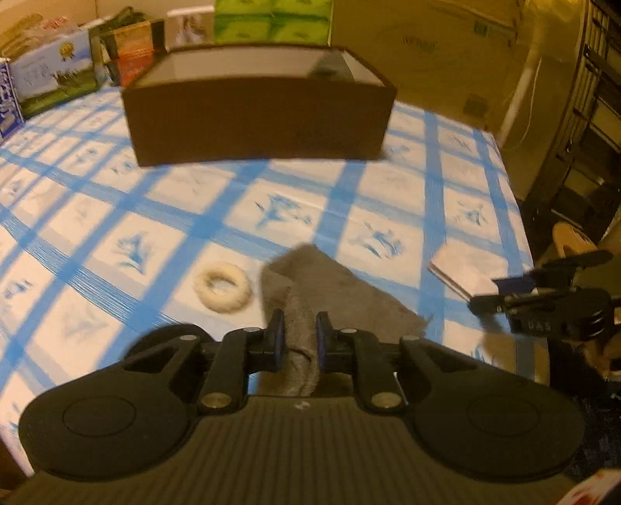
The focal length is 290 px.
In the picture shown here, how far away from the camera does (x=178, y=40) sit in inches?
20.77

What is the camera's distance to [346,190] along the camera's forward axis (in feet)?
1.12

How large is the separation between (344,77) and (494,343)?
39.3cm

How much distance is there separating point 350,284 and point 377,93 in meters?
0.24

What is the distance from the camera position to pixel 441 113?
559 mm

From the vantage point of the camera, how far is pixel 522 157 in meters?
0.93

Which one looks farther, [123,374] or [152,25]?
[152,25]

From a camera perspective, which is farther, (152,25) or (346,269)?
(152,25)

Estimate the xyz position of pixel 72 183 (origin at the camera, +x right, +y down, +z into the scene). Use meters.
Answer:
(-0.335, -0.092, 0.317)

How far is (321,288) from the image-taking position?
9.22 inches

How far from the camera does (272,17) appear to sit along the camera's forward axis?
49.1 centimetres

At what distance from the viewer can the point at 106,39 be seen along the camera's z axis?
478 millimetres

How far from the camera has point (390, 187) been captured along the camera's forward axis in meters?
0.36

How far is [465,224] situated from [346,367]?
313 mm

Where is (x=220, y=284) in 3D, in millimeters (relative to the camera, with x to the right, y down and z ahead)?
(-71, 33, 244)

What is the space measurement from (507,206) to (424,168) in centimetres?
14.8

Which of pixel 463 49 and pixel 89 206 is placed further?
pixel 463 49
